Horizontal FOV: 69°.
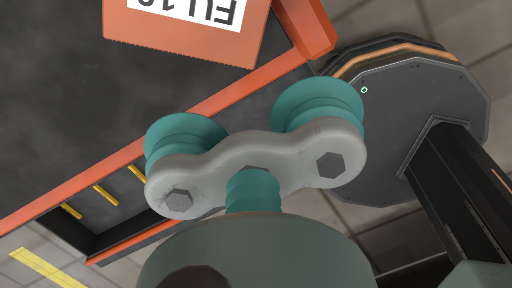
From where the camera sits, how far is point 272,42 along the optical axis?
12.41 inches

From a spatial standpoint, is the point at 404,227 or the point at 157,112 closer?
the point at 157,112

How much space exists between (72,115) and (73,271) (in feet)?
5.975

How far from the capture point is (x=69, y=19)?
0.298m

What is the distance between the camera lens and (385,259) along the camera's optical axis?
189.8cm

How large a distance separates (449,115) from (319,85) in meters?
1.112

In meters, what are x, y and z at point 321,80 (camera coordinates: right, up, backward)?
(0.021, 0.021, -0.120)

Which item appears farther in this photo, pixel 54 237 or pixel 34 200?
pixel 54 237

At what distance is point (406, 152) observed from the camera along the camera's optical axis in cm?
116.3

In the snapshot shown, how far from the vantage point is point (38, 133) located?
361 mm

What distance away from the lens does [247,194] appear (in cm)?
10.1

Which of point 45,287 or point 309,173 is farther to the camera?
point 45,287

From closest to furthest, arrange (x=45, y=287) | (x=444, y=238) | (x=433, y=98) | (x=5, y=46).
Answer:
(x=5, y=46)
(x=444, y=238)
(x=433, y=98)
(x=45, y=287)

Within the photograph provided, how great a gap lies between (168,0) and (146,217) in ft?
2.376

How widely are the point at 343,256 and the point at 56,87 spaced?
338 mm

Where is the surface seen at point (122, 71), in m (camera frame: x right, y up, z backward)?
(-0.117, 0.064, -0.326)

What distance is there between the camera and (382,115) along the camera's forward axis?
107.9 centimetres

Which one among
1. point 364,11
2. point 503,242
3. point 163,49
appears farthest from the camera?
point 364,11

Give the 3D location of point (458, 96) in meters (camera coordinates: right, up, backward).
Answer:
(0.573, 0.134, -1.049)

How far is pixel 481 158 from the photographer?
946 mm

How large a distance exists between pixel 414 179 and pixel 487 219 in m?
0.302

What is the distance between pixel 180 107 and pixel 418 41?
38.71 inches

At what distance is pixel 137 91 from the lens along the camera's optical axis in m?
0.338
